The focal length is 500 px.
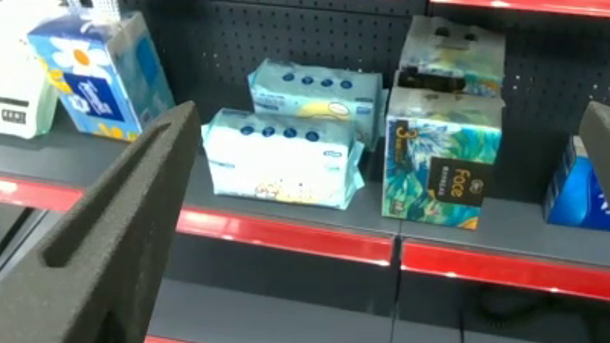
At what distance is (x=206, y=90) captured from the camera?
94.0 cm

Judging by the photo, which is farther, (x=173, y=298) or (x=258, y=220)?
(x=173, y=298)

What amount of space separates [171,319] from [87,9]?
0.59 m

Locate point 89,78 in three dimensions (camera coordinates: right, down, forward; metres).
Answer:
(-0.315, -0.139, 0.761)

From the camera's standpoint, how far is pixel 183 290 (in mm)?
1066

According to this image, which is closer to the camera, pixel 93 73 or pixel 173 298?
pixel 93 73

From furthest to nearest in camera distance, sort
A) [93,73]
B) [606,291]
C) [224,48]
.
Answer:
[224,48], [93,73], [606,291]

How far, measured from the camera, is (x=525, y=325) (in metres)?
0.96

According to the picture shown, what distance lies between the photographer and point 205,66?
3.118 ft

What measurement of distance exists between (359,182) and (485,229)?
0.19 meters

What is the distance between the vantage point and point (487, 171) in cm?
59.1

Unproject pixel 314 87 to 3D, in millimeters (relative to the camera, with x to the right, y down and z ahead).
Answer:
(17, -130, 769)

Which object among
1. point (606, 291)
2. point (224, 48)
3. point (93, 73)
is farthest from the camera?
point (224, 48)

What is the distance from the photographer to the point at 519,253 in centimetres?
64.7

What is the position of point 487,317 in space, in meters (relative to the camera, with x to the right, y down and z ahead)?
(0.361, 0.288, 0.971)

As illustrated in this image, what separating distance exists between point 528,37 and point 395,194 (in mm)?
339

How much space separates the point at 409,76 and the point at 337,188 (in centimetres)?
18.2

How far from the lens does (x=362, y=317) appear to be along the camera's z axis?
996 mm

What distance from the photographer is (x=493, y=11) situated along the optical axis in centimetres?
72.9

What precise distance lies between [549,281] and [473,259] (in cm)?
10.3

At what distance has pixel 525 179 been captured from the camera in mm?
748

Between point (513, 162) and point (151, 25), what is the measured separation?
0.67m
